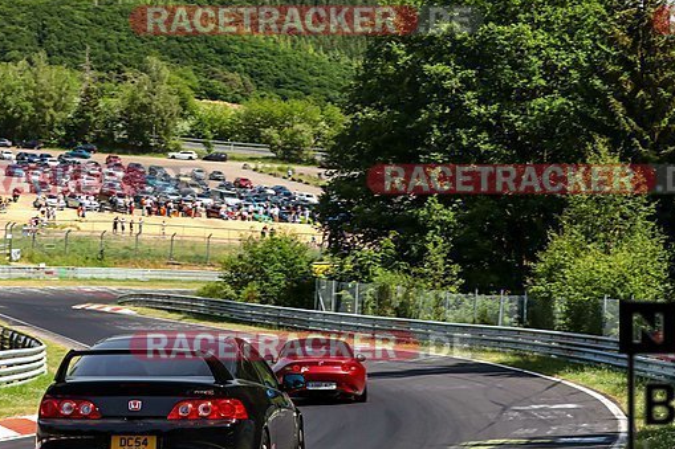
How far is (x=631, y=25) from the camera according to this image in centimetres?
6128

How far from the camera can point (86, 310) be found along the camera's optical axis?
6094cm

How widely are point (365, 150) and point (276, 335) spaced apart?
13.9 meters

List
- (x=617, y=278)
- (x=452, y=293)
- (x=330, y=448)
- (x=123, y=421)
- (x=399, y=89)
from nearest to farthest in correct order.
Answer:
(x=123, y=421), (x=330, y=448), (x=617, y=278), (x=452, y=293), (x=399, y=89)

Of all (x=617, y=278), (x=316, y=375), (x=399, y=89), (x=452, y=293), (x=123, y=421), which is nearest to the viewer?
(x=123, y=421)

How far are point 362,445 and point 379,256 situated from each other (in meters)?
38.1

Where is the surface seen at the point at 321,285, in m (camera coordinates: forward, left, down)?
(56.47, 0.65, 2.48)

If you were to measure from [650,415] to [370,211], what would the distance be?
5330 centimetres

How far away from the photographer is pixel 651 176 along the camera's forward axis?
192 feet

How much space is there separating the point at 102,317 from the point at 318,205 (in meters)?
11.8

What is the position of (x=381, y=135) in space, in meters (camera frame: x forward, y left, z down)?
(61.11, -1.92, -3.90)

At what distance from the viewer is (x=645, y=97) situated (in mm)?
60164

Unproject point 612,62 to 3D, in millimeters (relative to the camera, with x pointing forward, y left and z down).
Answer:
(60834, -11951, -7048)

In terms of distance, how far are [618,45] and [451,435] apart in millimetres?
43584

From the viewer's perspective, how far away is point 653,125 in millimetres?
60530

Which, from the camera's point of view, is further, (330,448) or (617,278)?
(617,278)

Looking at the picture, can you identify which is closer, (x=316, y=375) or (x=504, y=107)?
(x=316, y=375)

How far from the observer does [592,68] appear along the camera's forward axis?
61157 millimetres

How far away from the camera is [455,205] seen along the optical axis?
2322 inches

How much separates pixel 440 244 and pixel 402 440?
3687 cm

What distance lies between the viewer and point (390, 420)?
2201 centimetres

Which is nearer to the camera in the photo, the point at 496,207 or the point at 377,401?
the point at 377,401

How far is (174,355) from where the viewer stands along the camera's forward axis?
12.2 meters
